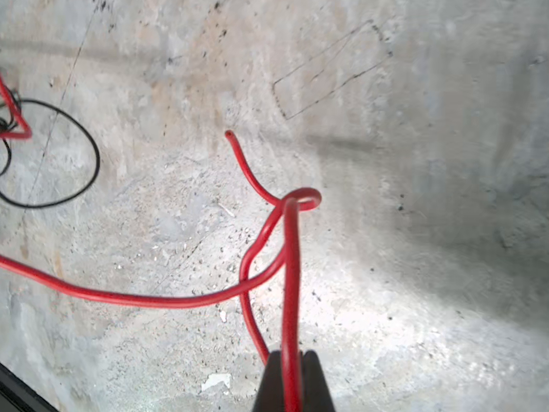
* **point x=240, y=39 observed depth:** 6.9 in
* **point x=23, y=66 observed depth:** 10.4 in
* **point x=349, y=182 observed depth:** 6.2 in
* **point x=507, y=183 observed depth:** 5.0 in
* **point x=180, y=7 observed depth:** 7.5 in
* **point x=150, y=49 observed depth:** 8.0 in
